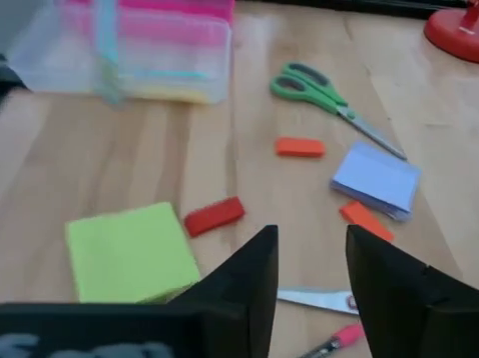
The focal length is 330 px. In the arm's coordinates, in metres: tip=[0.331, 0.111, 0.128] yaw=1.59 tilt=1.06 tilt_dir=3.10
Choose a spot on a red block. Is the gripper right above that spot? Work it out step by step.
Red block: pixel (219, 214)
Spot straight below the gripper: (272, 345)
Gap right in the picture ≈ -0.046 m
Gap up in the picture ≈ 0.097 m
Picture right, in the arm's axes = (cos(yaw), sin(yaw)) = (cos(1.59), sin(1.59)) = (-0.019, 1.000)
Picture up, in the arm's axes = (-sin(yaw), cos(yaw)) = (-1.000, -0.019)
Move = gap right · picture right + gap up · picture up = -0.046 · (-0.019, 1.000) + 0.097 · (-1.000, -0.019) = (-0.096, -0.048) m
New position = tip + move = (0.331, 0.111) + (-0.096, -0.048) = (0.235, 0.063) m
Distance to move = √((-0.096)² + (-0.048)²) = 0.107 m
Lined up (within 0.02 m)? 0.107 ≥ 0.02, so no
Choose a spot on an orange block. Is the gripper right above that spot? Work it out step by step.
Orange block: pixel (291, 146)
Spot straight below the gripper: (272, 345)
Gap right in the picture ≈ 0.016 m
Gap up in the picture ≈ 0.187 m
Picture right, in the arm's axes = (cos(yaw), sin(yaw)) = (cos(1.59), sin(1.59)) = (-0.019, 1.000)
Picture up, in the arm's axes = (-sin(yaw), cos(yaw)) = (-1.000, -0.019)
Move = gap right · picture right + gap up · picture up = 0.016 · (-0.019, 1.000) + 0.187 · (-1.000, -0.019) = (-0.187, 0.012) m
New position = tip + move = (0.331, 0.111) + (-0.187, 0.012) = (0.144, 0.123) m
Distance to move = √((-0.187)² + 0.012²) = 0.187 m
Lined up (within 0.02 m)? 0.187 ≥ 0.02, so no
